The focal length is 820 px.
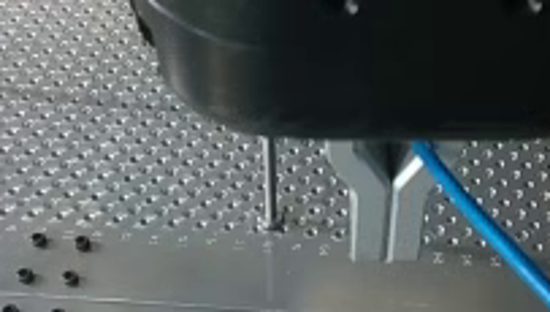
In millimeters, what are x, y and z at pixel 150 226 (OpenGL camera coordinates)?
(-89, -50, -591)

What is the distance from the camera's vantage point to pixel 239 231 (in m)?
0.59

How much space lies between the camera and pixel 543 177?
2.028ft

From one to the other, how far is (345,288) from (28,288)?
211mm

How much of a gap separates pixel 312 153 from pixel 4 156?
0.771ft

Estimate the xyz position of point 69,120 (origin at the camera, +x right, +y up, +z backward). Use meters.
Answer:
(-0.163, 0.028, -0.669)

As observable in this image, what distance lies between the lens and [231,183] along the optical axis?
620 millimetres

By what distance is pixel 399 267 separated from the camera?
0.56m

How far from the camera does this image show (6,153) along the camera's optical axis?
0.64 m

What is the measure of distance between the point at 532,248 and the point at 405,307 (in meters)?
0.11

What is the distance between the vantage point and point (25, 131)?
0.66 meters

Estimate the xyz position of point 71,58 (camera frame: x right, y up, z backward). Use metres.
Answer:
(-0.173, 0.083, -0.723)

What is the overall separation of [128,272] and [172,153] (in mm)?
115

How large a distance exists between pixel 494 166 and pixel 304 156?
0.15m

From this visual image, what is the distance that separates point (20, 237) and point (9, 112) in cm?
13.3

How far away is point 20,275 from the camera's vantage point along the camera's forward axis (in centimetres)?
56.2

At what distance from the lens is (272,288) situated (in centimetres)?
55.2

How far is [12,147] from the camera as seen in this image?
64.8 cm
